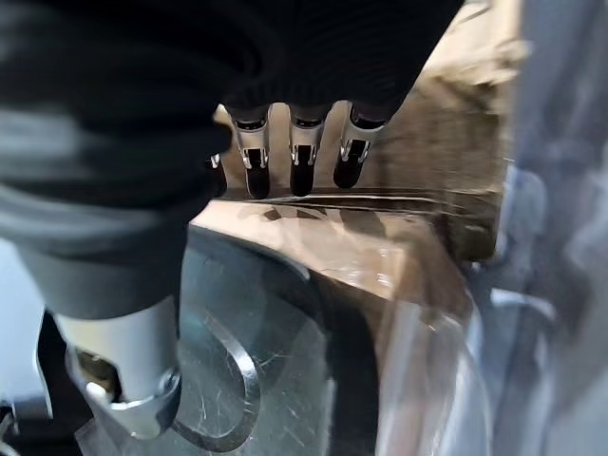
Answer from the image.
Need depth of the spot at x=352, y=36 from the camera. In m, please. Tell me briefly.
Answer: From the viewpoint of this photo, the spot at x=352, y=36 is 0.061m away.
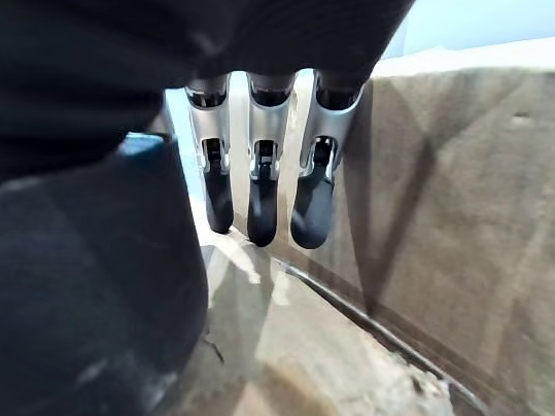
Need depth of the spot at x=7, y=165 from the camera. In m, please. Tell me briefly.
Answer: From the viewpoint of this photo, the spot at x=7, y=165 is 0.052m away.
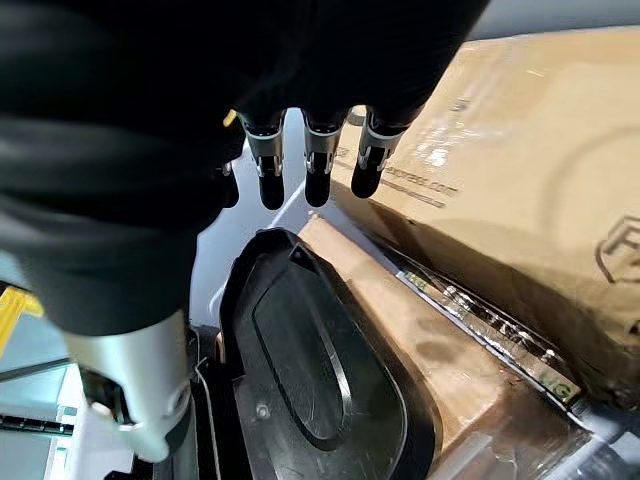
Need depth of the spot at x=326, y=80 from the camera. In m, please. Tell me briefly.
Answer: From the viewpoint of this photo, the spot at x=326, y=80 is 0.075m away.
